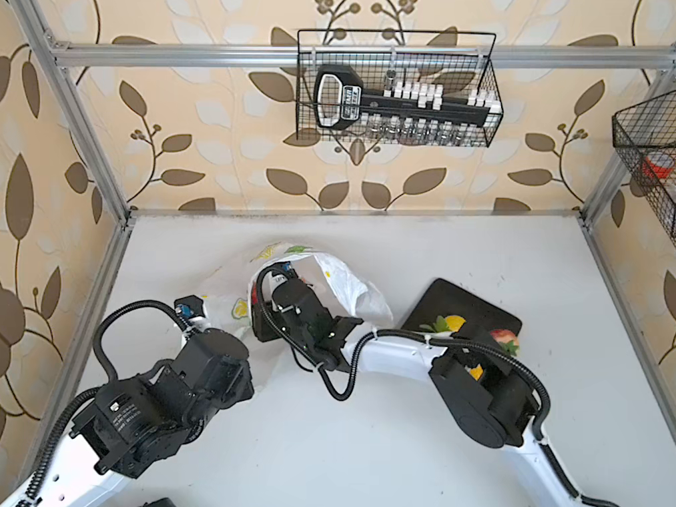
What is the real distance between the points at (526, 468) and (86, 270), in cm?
86.3
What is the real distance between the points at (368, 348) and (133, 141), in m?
0.760
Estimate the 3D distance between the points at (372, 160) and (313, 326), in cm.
52.3
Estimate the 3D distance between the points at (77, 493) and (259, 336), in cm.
45.1
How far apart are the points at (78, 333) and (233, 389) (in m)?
0.696
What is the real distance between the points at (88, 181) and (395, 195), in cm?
72.9
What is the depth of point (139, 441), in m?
0.444
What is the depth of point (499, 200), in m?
1.235
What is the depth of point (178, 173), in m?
1.181
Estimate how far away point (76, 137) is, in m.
1.066
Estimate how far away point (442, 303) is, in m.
1.037
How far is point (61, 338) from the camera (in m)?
0.983
